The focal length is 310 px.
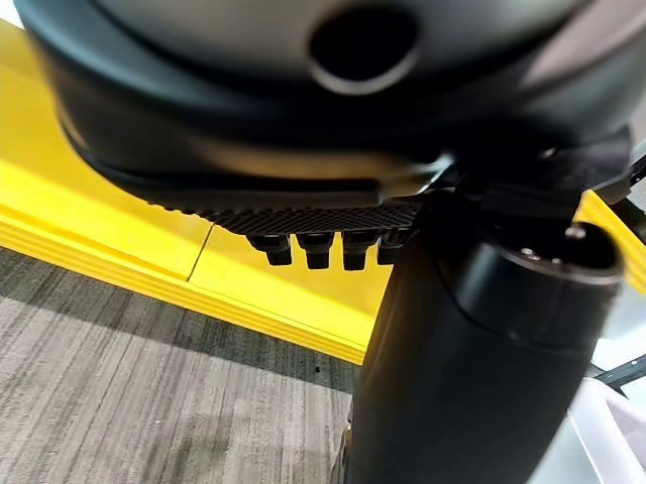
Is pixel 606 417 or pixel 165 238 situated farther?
pixel 165 238

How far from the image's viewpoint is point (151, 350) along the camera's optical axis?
528mm

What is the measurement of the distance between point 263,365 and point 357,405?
0.59 m

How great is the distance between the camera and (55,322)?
0.48 meters

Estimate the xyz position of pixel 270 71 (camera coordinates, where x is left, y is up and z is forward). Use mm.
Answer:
(10, 28, 46)

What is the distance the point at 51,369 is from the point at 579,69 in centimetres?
63.3

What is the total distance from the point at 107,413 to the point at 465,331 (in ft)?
1.88

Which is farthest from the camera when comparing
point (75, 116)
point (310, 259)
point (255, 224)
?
point (310, 259)

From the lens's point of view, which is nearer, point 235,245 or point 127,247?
point 127,247

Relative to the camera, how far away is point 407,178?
61 mm

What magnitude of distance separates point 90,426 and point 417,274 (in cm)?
56.4

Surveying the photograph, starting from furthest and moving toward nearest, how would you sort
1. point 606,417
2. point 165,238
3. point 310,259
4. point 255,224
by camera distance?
point 165,238 > point 606,417 > point 310,259 > point 255,224

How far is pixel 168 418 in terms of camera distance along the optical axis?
480 mm

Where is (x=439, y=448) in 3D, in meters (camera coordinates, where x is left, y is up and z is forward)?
(-0.023, -0.044, 0.070)

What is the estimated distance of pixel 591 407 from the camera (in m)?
0.24

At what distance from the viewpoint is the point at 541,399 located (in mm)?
61

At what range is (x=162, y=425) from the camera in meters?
0.47

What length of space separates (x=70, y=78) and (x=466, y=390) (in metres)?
0.09

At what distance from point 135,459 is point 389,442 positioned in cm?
52.5

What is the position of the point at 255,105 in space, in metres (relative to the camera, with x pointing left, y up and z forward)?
(0.013, 0.024, 0.049)

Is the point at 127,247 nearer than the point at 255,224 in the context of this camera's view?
No

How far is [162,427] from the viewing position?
1.542 feet

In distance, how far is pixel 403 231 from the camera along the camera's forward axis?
0.10 m
